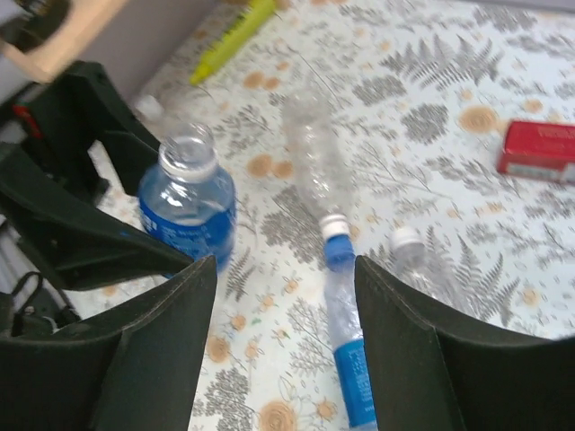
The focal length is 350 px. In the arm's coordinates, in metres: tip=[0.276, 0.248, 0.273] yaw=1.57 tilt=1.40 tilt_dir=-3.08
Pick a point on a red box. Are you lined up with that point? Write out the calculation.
Red box: at (537, 148)
Where the gripper would land if lowered vertically: (377, 352)
Offset right in the image ≈ 0.182 m
Offset up in the image ≈ 0.167 m
Image right, in the arm's axes = (cos(yaw), sin(yaw)) = (cos(1.57), sin(1.57)) = (0.001, 1.000)
Image up, in the arm's axes = (-sin(yaw), cos(yaw)) = (-1.000, 0.001)
Move = offset right × image right + offset up × image up = 0.182 × (0.001, 1.000) + 0.167 × (-1.000, 0.001) = (-0.167, 0.182) m
Target = tip + move = (0.276, 0.248) + (-0.167, 0.182) = (0.109, 0.430) m
Distance to move = √((-0.167)² + 0.182²) = 0.247 m
Lined up (within 0.02 m)? 0.247 ≥ 0.02, so no
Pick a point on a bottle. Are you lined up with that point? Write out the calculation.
Bottle: at (186, 193)
Where the gripper would land if lowered vertically: (377, 352)
Offset right in the image ≈ -0.061 m
Offset up in the image ≈ 0.054 m
Image right, in the arm's axes = (cos(yaw), sin(yaw)) = (cos(1.57), sin(1.57)) = (0.001, 1.000)
Image up, in the arm's axes = (-sin(yaw), cos(yaw)) = (-1.000, 0.001)
Move = offset right × image right + offset up × image up = -0.061 × (0.001, 1.000) + 0.054 × (-1.000, 0.001) = (-0.054, -0.061) m
Target = tip + move = (0.276, 0.248) + (-0.054, -0.061) = (0.222, 0.187) m
Distance to move = √((-0.054)² + (-0.061)²) = 0.081 m
Lined up (within 0.02 m)? 0.081 ≥ 0.02, so no
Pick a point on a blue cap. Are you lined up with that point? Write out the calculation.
Blue cap: at (338, 249)
Where the gripper would land if lowered vertically: (377, 352)
Offset right in the image ≈ -0.022 m
Offset up in the image ≈ 0.099 m
Image right, in the arm's axes = (cos(yaw), sin(yaw)) = (cos(1.57), sin(1.57)) = (0.001, 1.000)
Image up, in the arm's axes = (-sin(yaw), cos(yaw)) = (-1.000, 0.001)
Move = offset right × image right + offset up × image up = -0.022 × (0.001, 1.000) + 0.099 × (-1.000, 0.001) = (-0.099, -0.022) m
Target = tip + move = (0.276, 0.248) + (-0.099, -0.022) = (0.177, 0.226) m
Distance to move = √((-0.099)² + (-0.022)²) = 0.101 m
Lined up (within 0.02 m)? 0.101 ≥ 0.02, so no
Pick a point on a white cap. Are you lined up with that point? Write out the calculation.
White cap: at (406, 235)
Where the gripper would land if lowered vertically: (377, 352)
Offset right in the image ≈ 0.048 m
Offset up in the image ≈ 0.104 m
Image right, in the arm's axes = (cos(yaw), sin(yaw)) = (cos(1.57), sin(1.57)) = (0.001, 1.000)
Image up, in the arm's axes = (-sin(yaw), cos(yaw)) = (-1.000, 0.001)
Move = offset right × image right + offset up × image up = 0.048 × (0.001, 1.000) + 0.104 × (-1.000, 0.001) = (-0.104, 0.048) m
Target = tip + move = (0.276, 0.248) + (-0.104, 0.048) = (0.172, 0.296) m
Distance to move = √((-0.104)² + 0.048²) = 0.115 m
Lined up (within 0.02 m)? 0.115 ≥ 0.02, so no
